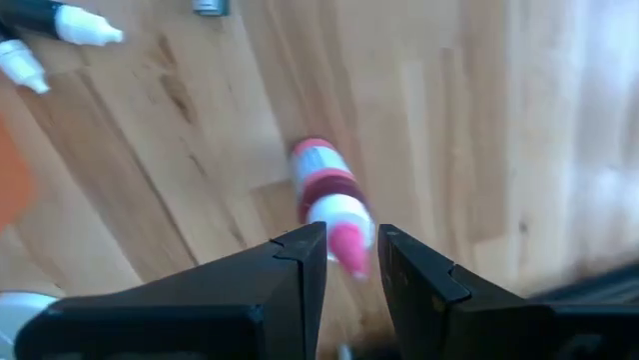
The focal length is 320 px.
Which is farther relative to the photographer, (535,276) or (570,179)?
(535,276)

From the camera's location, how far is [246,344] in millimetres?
37

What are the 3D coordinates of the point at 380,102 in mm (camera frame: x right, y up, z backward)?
(36, 51, -215)

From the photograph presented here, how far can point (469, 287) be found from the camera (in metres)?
0.064

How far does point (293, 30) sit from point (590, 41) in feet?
0.677

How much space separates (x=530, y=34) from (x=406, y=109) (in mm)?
95

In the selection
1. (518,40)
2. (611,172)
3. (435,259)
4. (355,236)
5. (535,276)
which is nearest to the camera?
(435,259)

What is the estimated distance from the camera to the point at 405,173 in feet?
0.787

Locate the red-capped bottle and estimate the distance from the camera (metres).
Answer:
(327, 196), 0.143 metres

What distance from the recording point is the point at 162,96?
0.191m

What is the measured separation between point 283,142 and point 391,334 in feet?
0.707

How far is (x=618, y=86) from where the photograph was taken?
9.51 inches

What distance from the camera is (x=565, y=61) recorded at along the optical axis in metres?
0.226

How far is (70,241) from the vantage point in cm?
21.7

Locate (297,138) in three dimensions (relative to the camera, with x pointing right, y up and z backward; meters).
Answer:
(-0.019, 0.027, -0.215)

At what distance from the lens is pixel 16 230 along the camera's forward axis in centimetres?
20.7

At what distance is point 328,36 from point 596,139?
0.230 meters

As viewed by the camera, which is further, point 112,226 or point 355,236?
point 112,226
